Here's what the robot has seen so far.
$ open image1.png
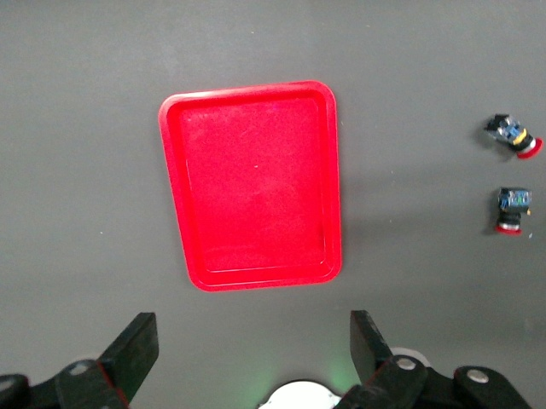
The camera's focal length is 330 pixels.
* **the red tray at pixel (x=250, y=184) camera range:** 21.6 inches
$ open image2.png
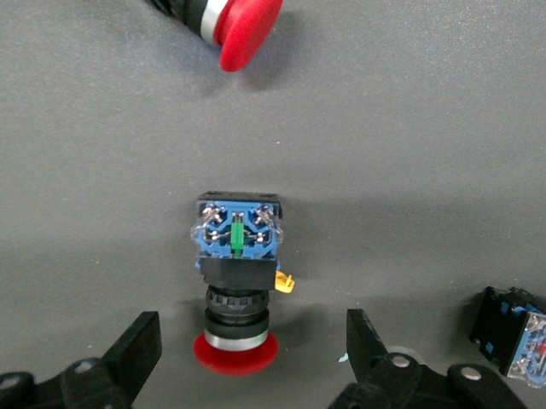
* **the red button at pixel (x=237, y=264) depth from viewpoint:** 5.4 inches
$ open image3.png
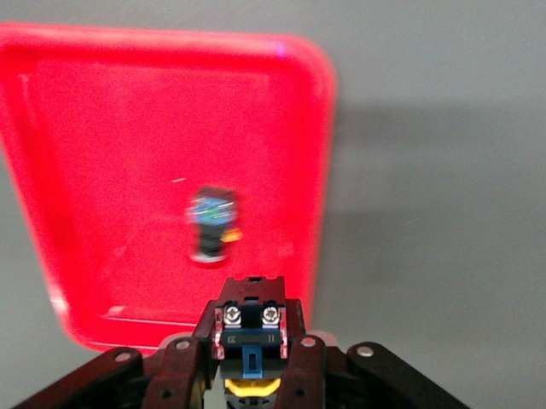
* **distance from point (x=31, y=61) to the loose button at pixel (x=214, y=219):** 7.5 inches
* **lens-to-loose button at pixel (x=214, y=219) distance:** 11.7 inches
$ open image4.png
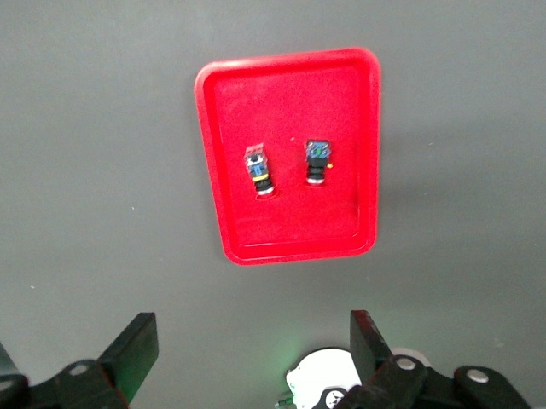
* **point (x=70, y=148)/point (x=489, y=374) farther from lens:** Point (x=70, y=148)
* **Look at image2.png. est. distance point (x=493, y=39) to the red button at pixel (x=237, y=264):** 5.9 inches
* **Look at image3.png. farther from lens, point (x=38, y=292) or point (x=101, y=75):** Point (x=38, y=292)
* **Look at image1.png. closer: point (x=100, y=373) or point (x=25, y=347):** Point (x=100, y=373)
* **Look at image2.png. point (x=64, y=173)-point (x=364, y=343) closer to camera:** Point (x=364, y=343)
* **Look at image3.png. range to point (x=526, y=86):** 10.1 inches
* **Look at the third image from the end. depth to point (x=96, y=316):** 6.6 inches
